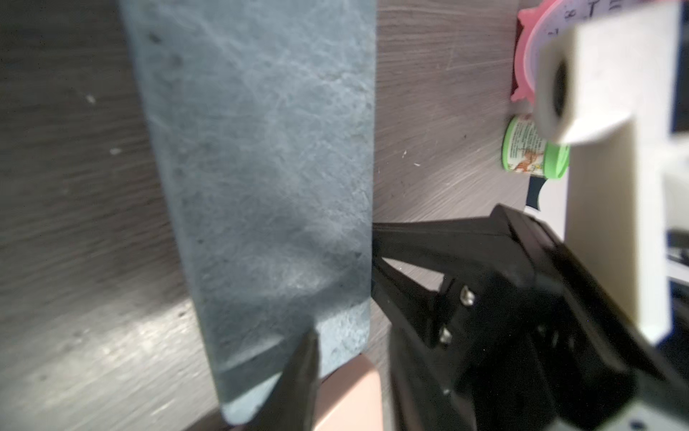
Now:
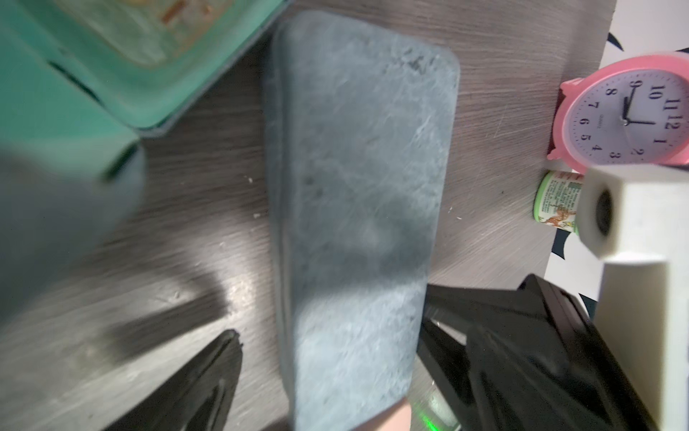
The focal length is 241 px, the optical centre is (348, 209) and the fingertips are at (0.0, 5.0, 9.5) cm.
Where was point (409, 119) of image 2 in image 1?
out of view
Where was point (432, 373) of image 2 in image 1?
[392, 321]
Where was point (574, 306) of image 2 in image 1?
[543, 229]
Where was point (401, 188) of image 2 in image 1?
[312, 73]
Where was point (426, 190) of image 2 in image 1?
[350, 82]
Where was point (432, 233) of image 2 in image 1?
[368, 145]
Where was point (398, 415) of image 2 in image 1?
[363, 382]
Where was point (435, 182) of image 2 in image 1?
[361, 73]
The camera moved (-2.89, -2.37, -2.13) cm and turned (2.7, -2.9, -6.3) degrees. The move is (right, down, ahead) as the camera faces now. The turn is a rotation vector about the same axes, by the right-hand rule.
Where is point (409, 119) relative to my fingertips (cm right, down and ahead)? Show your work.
Same point in image 1: out of view, so can't triangulate
Estimated depth ≈ 8.8 cm
Right of the camera ≈ 2.2 cm
Down from the camera ≈ -3.1 cm
From the fingertips = (right, down, depth) − fingertips = (2.2, -3.1, 8.8) − (0.0, 5.0, 9.5) = (2.2, -8.1, -0.7) cm
Between the fingers? no
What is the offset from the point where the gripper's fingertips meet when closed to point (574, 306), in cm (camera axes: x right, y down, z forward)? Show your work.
Same point in image 1: (543, 229)
Lens distortion: small, but non-square pixels can throw off triangulation
Estimated depth ≈ 12.7 cm
Right of the camera ≈ 12.0 cm
Down from the camera ≈ 4.8 cm
From the fingertips = (right, down, depth) − fingertips = (12.0, 4.8, 12.7) − (0.0, 5.0, 9.5) = (12.0, -0.2, 3.2) cm
Between the fingers? no
